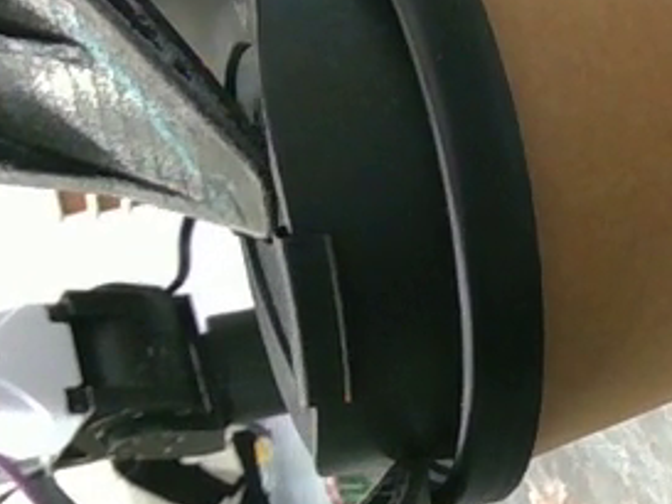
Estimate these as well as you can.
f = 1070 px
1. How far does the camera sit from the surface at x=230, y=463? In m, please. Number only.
1.064
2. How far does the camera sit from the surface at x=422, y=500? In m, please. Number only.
0.125
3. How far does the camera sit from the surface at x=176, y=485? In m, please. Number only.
1.053
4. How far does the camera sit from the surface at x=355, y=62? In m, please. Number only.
0.123
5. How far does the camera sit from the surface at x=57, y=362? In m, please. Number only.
0.553
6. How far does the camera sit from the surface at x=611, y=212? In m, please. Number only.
0.123
